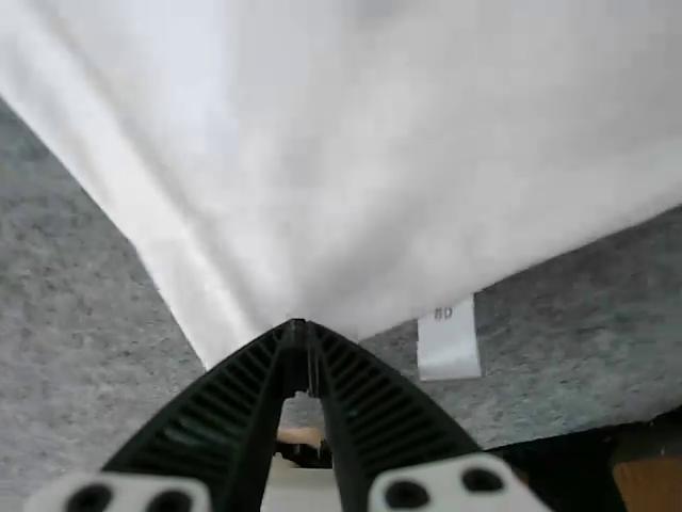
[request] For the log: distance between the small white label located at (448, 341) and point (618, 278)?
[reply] 5.7 cm.
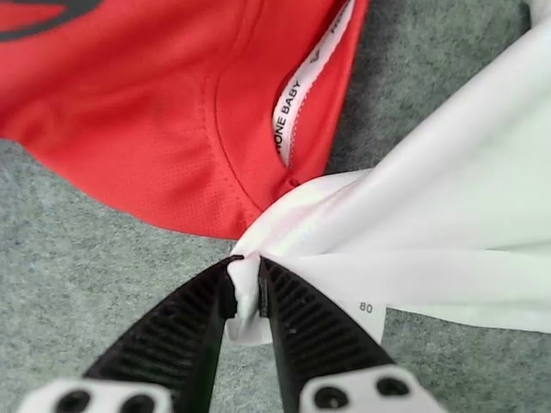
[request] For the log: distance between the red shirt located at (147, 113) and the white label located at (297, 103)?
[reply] 5.3 cm.
